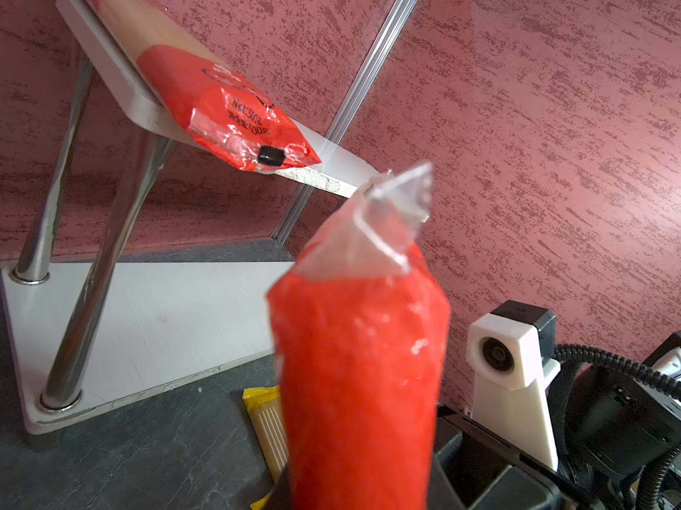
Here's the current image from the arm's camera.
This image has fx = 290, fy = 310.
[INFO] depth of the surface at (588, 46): 22 inches
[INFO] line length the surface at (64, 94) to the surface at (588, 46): 36 inches
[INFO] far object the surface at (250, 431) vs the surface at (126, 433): The surface at (126, 433)
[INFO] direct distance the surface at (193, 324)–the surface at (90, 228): 10 inches
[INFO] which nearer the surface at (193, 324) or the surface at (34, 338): The surface at (34, 338)
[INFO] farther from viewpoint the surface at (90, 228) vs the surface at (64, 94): The surface at (90, 228)
